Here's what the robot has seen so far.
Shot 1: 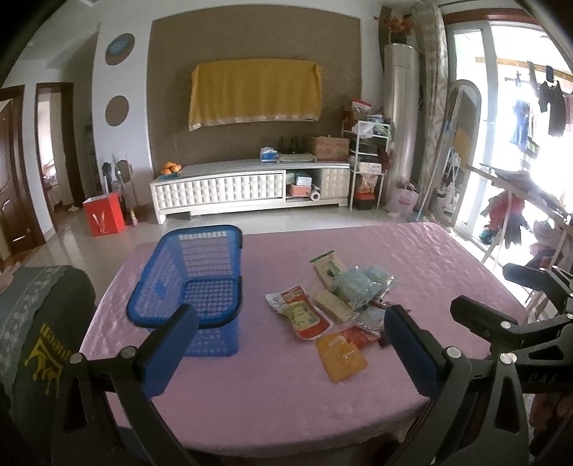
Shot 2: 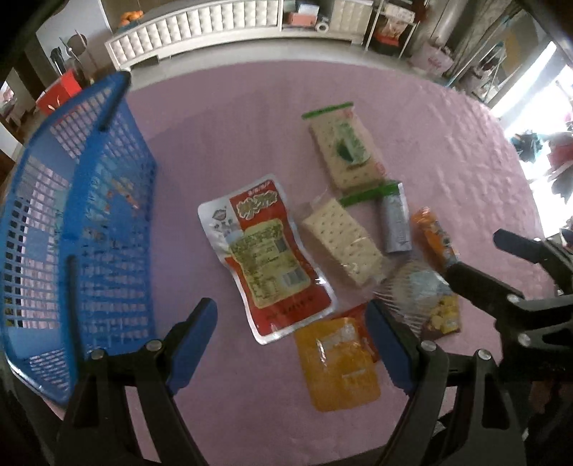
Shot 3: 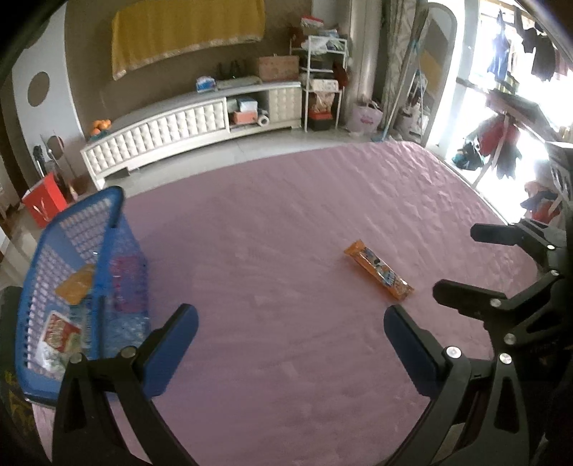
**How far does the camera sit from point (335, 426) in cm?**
Approximately 16.4 centimetres

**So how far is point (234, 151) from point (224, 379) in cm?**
Approximately 146.6 centimetres

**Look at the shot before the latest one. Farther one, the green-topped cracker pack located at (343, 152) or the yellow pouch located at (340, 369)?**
The green-topped cracker pack

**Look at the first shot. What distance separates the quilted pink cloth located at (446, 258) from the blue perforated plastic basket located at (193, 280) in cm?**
Approximately 73.5 centimetres

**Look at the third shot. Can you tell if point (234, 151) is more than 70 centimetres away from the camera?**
Yes

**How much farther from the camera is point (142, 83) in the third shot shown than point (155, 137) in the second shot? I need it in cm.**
86.2 centimetres

